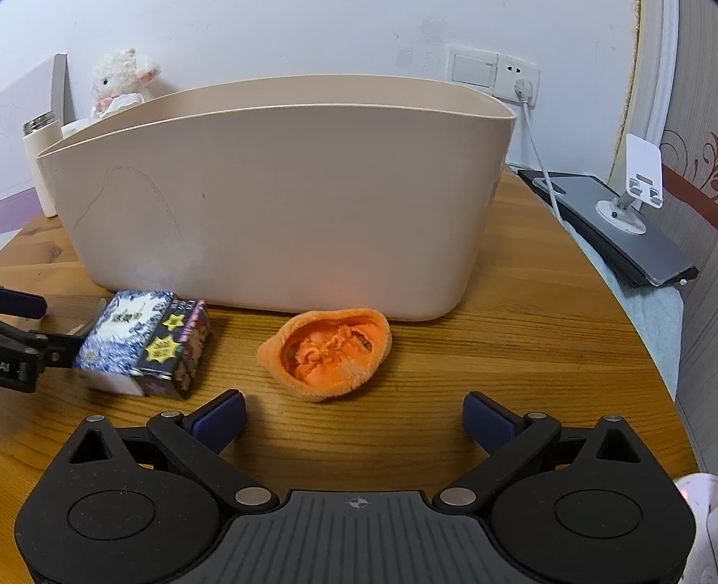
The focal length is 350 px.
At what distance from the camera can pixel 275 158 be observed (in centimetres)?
12.5

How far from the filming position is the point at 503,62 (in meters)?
0.478

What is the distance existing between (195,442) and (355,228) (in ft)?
0.343

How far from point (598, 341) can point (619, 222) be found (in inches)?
14.82

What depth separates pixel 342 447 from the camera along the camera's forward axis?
13.8cm

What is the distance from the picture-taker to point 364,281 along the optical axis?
167 millimetres

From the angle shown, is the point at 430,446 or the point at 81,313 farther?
the point at 81,313

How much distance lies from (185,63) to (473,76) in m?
0.523

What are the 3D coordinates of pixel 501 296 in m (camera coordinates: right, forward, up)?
(0.096, 0.220, -0.002)

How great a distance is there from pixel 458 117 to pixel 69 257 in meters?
0.363

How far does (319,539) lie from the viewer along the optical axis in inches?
1.74

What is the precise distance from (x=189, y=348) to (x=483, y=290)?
183mm

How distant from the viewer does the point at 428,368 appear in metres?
0.173

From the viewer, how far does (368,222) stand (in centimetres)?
14.4

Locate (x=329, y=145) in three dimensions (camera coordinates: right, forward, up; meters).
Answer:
(-0.011, 0.121, 0.054)

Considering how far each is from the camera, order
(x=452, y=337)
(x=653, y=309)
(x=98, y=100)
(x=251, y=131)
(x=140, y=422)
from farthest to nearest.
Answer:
(x=98, y=100) > (x=653, y=309) > (x=452, y=337) > (x=140, y=422) > (x=251, y=131)

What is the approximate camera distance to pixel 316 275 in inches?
6.53

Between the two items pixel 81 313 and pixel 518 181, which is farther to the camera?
pixel 518 181

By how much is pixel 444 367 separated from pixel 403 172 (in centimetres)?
10.0

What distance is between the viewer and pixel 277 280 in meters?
0.170

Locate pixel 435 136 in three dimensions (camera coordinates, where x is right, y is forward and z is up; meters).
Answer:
(0.028, 0.116, 0.057)

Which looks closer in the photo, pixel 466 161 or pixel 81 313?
pixel 466 161

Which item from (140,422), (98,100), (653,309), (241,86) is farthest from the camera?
(98,100)
